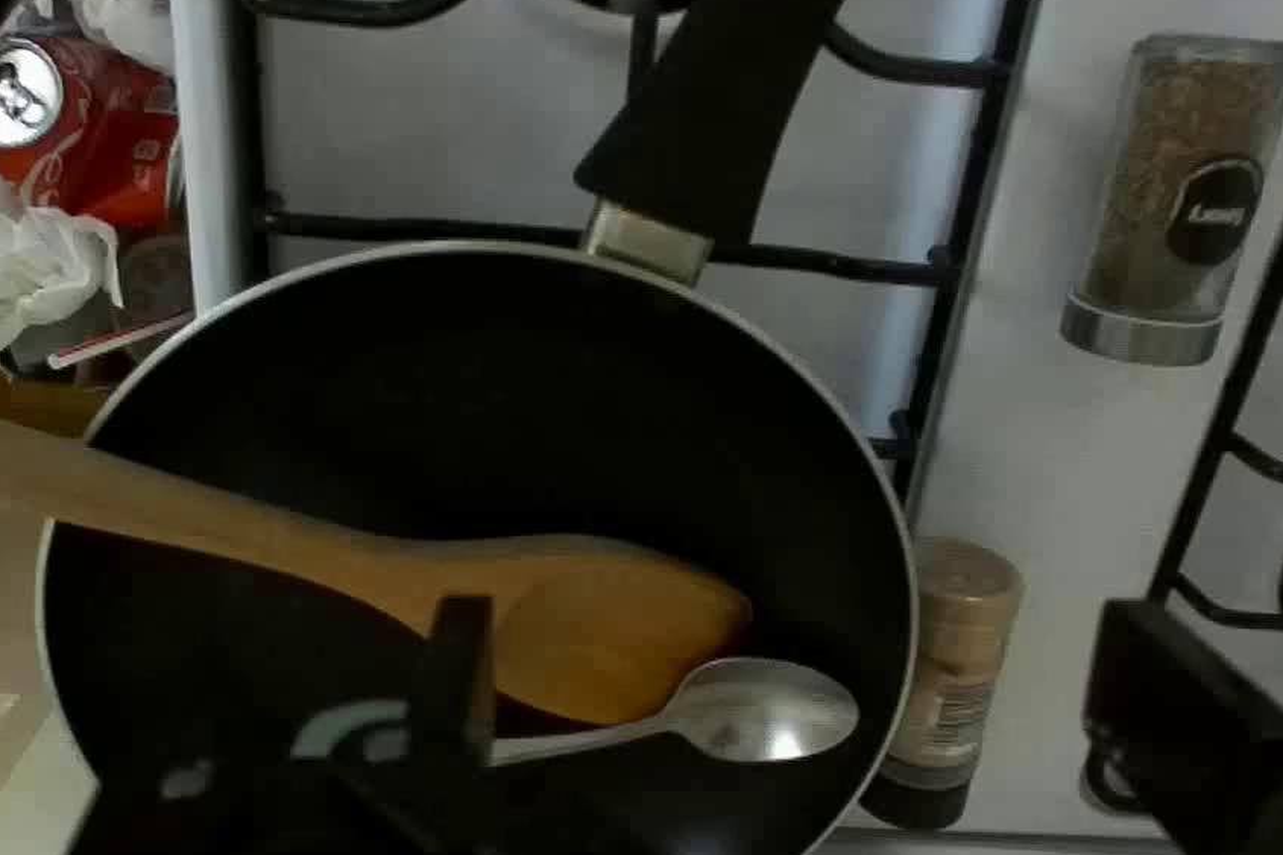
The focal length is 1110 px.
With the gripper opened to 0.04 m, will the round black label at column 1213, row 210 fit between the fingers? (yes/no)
Yes
